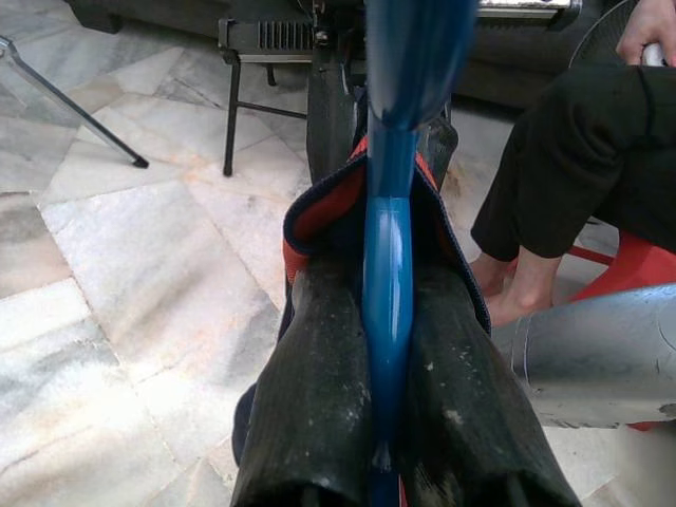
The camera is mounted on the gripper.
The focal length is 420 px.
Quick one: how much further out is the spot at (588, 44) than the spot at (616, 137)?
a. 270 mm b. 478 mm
b

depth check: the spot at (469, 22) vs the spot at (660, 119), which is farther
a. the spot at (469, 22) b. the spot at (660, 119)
b

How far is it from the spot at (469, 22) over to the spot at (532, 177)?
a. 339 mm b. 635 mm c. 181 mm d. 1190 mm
b

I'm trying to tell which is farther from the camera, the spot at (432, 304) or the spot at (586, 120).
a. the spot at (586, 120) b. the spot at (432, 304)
a

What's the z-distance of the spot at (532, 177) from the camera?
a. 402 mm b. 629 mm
b

